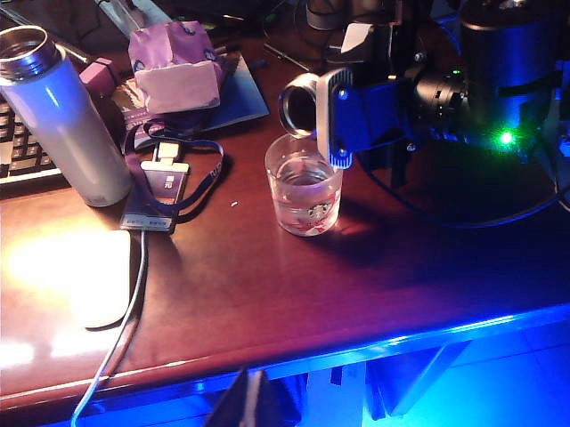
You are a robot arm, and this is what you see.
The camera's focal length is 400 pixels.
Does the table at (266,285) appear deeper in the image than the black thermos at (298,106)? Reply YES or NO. YES
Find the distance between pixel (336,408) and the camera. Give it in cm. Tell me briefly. Maybe 89.7 cm.
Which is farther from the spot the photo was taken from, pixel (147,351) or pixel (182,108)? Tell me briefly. Probably pixel (182,108).
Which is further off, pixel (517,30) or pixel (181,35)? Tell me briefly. Farther: pixel (181,35)
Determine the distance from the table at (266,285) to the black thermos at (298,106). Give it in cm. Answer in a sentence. The distance is about 18.3 cm.
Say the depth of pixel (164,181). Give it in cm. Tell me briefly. 50.0 cm, roughly.
